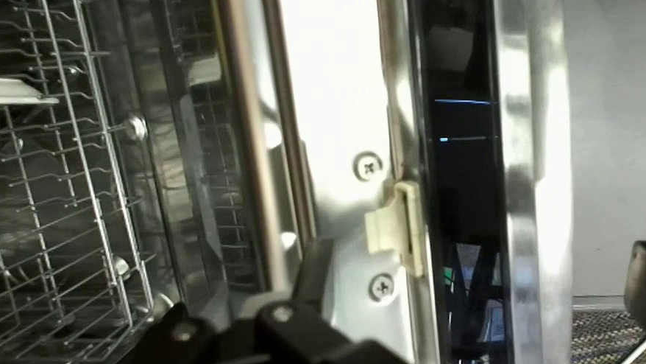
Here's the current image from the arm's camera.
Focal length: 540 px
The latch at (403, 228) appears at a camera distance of 19 cm.
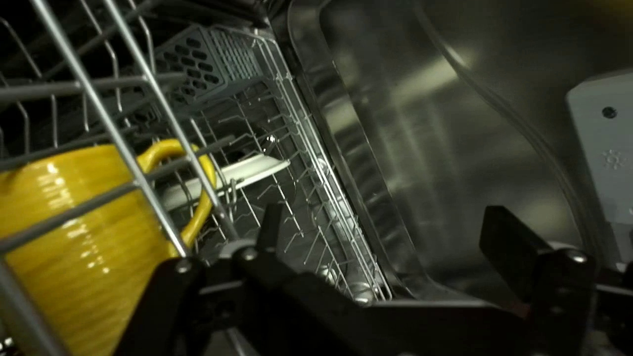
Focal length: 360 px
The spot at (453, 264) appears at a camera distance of 65 cm.
